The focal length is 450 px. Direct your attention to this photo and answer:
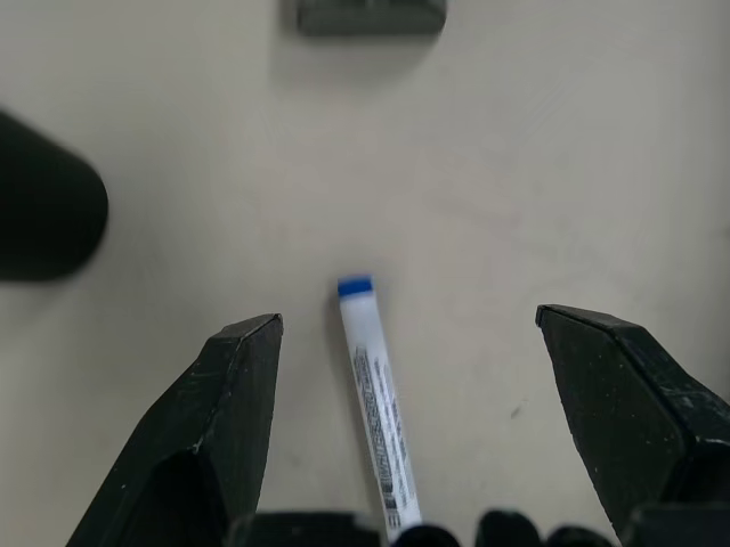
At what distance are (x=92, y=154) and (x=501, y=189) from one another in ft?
0.537

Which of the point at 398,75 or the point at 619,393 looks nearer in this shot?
the point at 619,393

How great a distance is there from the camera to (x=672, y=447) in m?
0.061

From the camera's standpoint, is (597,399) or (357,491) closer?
(597,399)

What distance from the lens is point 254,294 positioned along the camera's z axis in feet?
0.569

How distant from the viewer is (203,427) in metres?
0.061

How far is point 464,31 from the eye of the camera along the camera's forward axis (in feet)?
0.568

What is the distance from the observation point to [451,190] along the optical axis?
6.74 inches

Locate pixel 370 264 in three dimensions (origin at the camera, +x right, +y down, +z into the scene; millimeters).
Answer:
(2, -4, 171)

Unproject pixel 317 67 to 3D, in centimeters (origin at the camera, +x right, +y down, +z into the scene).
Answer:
(-1.9, -8.2, 17.7)

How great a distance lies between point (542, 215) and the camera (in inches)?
6.65

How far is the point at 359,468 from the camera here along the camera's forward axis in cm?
16.7

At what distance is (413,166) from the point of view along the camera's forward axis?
6.79 inches

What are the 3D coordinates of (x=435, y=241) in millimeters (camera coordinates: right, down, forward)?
(26, -13, 170)

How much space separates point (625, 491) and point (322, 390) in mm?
115

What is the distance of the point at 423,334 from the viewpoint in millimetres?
168

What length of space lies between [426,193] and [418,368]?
6.6 cm

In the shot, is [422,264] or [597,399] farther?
[422,264]

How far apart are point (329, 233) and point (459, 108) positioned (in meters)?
0.069

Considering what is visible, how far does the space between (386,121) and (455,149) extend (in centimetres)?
2.9

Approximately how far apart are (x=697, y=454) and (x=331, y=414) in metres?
0.128
